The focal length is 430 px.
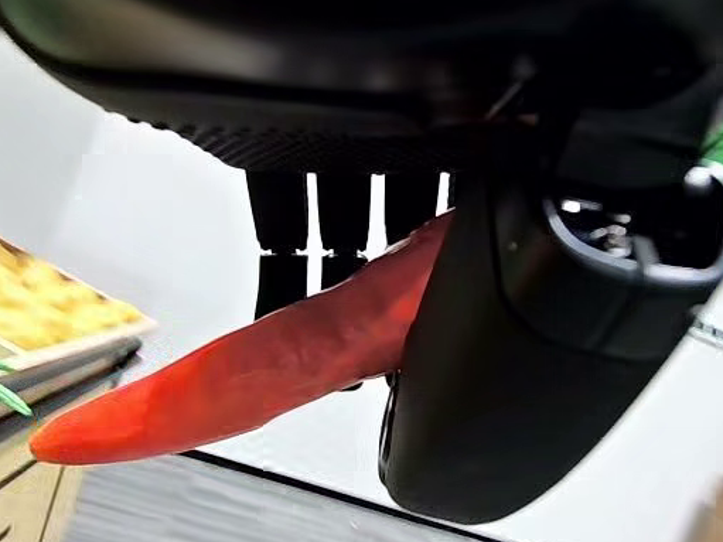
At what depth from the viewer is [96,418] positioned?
106 millimetres

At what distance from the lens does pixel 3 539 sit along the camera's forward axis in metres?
0.524

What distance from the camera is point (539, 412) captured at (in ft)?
0.203

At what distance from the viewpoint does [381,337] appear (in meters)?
0.087

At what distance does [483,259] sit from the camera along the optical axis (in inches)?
2.29

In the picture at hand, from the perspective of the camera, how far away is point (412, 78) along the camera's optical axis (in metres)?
0.048

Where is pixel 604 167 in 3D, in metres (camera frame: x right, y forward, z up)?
(0.030, 0.053, 0.013)

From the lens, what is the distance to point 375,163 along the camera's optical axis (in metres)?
0.077

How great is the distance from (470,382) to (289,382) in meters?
0.044

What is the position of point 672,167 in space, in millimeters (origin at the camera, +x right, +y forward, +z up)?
(39, 52, 13)

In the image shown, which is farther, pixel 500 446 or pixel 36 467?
pixel 36 467

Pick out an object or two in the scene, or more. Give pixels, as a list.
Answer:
- red chili pepper [241, 368]

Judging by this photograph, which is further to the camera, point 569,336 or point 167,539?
point 167,539

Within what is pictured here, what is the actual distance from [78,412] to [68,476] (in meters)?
0.738

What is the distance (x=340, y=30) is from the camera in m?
0.045

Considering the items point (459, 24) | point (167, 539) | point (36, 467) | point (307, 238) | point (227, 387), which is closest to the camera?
point (459, 24)
